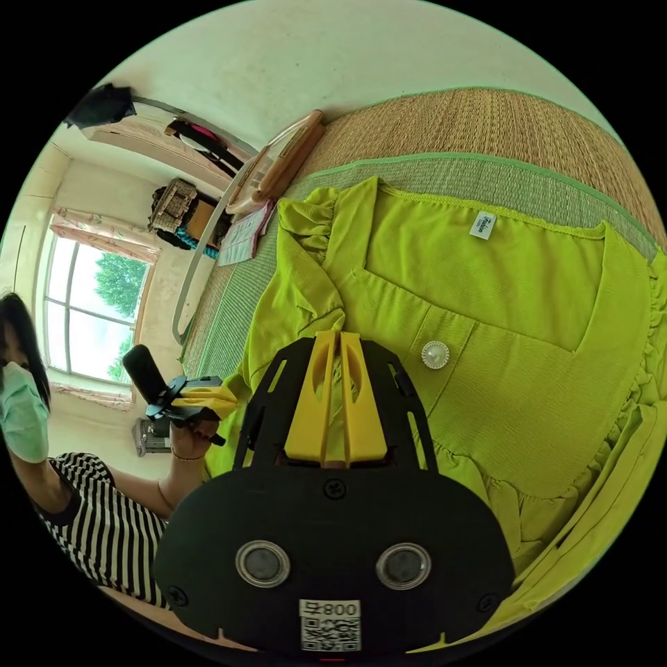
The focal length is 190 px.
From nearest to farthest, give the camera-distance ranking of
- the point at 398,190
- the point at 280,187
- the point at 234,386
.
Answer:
the point at 398,190, the point at 234,386, the point at 280,187

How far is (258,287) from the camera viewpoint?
0.444 m

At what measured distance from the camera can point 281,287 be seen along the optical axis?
31.6 cm

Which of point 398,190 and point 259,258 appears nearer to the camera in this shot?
point 398,190

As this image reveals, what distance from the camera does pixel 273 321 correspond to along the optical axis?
0.311 metres

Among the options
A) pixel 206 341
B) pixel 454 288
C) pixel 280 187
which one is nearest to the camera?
pixel 454 288

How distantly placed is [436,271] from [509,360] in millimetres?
111

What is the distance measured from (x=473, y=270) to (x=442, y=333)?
7.1 cm

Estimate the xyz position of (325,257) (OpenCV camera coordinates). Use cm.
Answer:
(-1.6, -12.3, 28.0)

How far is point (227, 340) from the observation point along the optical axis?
0.510 metres

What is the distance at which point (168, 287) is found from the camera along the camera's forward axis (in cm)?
256.7

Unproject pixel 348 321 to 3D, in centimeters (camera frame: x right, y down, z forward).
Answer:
(1.5, -2.2, 23.8)

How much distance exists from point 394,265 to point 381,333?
0.083 m

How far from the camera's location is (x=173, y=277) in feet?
8.437

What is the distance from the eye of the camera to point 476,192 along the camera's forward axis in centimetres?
15.4

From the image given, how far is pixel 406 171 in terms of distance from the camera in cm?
22.2

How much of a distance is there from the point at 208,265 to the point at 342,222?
3.671 metres

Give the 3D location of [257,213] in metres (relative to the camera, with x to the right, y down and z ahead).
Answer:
(-0.265, -0.420, 0.547)

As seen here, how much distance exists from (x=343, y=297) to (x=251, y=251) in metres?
0.410

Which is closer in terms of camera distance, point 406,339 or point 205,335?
point 406,339

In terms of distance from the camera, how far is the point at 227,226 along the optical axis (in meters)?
2.062

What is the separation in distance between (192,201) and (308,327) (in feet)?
9.214

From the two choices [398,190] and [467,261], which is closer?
[467,261]
